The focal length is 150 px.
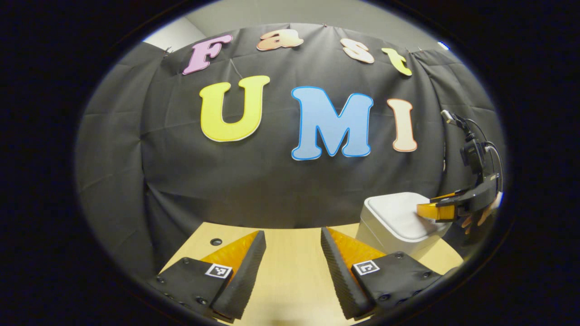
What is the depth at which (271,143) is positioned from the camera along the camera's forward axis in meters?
0.56

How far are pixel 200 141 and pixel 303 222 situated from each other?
636 millimetres

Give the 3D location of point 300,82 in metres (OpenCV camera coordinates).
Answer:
(0.047, -0.406, 0.516)

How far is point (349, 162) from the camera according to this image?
1.870 ft

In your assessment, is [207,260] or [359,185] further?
[359,185]

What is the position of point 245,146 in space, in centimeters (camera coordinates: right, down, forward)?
(-17.6, -9.3, 56.5)

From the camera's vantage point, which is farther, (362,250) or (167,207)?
(167,207)

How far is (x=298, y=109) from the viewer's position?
53.4 cm

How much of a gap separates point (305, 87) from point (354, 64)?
0.32 metres

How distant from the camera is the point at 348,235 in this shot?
1.855 ft

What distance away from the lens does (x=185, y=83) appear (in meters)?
0.50

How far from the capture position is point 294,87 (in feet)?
1.71

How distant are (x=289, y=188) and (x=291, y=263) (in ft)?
1.15

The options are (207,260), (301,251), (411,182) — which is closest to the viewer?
(207,260)

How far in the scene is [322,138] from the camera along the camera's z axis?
0.55m

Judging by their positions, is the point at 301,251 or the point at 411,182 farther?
the point at 411,182

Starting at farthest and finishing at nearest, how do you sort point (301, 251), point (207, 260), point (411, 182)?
1. point (411, 182)
2. point (301, 251)
3. point (207, 260)

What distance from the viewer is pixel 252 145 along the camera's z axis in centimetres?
56.3

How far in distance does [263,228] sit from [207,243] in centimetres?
29.2

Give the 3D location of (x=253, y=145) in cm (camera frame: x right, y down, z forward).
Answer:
(-14.5, -10.1, 56.3)

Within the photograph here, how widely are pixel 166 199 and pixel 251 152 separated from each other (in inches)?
26.24

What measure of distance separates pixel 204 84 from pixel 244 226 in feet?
2.71

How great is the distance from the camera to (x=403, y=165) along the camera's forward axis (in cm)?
57.3
